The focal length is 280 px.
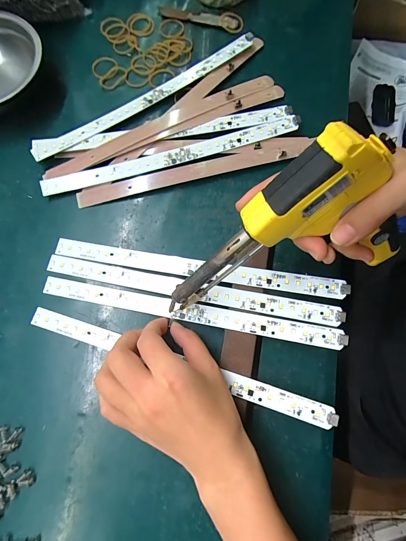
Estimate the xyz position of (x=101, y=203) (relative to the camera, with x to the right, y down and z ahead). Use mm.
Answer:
(-108, -71, 311)

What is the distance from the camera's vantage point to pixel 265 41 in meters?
0.367

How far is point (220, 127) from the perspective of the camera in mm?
321

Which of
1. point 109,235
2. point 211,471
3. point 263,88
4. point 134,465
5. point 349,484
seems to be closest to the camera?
point 211,471

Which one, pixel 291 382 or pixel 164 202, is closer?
pixel 291 382

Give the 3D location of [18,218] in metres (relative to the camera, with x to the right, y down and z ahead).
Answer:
(-0.196, -0.055, 0.312)

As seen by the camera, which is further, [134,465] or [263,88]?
[263,88]

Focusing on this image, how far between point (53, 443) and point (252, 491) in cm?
17.9

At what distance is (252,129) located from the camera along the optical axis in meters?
0.315

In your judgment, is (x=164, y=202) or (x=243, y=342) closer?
(x=243, y=342)

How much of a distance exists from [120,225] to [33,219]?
0.094 metres

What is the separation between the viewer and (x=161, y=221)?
305mm

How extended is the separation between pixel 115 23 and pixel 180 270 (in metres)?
0.355

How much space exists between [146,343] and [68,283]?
122mm

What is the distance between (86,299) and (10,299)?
0.248 ft

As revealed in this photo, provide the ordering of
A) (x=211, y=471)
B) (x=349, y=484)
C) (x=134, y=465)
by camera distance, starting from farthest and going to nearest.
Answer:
(x=349, y=484)
(x=134, y=465)
(x=211, y=471)

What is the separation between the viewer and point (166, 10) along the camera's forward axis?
381 millimetres

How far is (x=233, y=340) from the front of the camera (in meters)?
0.253

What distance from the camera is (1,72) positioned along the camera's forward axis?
363mm

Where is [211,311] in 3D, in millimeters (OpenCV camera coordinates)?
(9, 39, 262)

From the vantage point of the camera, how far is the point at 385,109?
0.746 meters

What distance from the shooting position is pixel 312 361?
0.260m

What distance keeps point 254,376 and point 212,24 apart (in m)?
0.437
